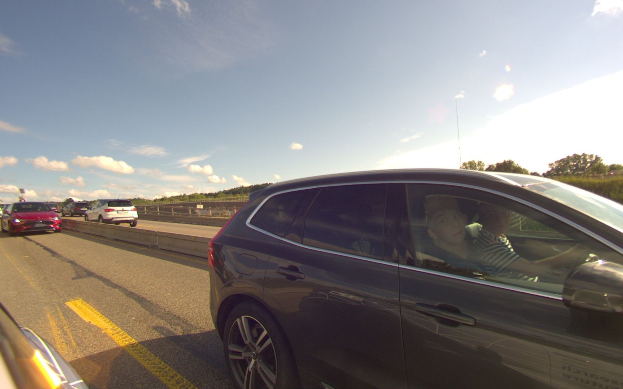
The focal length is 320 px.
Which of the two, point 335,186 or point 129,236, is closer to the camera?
point 335,186

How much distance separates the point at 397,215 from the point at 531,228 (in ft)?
3.19

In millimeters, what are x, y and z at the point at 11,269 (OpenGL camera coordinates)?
(-6467, -1627, -7082)

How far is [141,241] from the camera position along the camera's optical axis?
34.3ft

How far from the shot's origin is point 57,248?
33.3ft

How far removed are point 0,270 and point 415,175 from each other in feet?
28.8

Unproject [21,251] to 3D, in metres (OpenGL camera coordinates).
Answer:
(-8.67, -1.70, -9.83)

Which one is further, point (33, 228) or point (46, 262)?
point (33, 228)

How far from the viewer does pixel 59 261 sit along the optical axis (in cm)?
789

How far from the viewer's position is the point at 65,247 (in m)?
10.2

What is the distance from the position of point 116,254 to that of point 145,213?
27.3ft

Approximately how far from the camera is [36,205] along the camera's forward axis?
54.4 ft

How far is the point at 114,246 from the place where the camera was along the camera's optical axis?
10343 mm

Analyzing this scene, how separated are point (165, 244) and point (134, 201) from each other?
8395 millimetres

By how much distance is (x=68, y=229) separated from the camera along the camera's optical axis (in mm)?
16594

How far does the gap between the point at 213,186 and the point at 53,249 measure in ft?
32.3

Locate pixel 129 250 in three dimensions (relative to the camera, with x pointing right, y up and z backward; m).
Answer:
(-5.15, -1.61, -9.40)

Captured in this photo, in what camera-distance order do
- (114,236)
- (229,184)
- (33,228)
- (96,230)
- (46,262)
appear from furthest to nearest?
(33,228), (96,230), (114,236), (46,262), (229,184)

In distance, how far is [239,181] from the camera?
292 cm

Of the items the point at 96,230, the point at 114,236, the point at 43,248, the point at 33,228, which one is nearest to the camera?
the point at 43,248

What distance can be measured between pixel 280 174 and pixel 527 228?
1.94m

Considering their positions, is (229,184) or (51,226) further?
(51,226)

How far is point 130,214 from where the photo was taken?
15.7 meters
